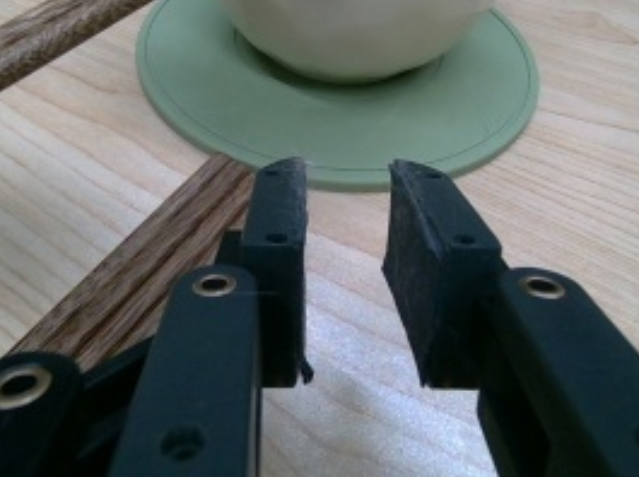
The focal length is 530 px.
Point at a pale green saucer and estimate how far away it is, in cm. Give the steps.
Location: (440, 116)
Endpoints: (137, 69), (530, 114)
Size in pixels = √((530 − 137)² + (114 − 69)²) = 396 px
Actual size ≈ 14.7 cm
Distance from the camera = focal length × actual size / size in pixels = 530 × 14.7 / 396 = 19.7 cm
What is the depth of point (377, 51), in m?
0.170
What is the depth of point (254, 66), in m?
0.202
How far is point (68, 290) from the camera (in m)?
0.137
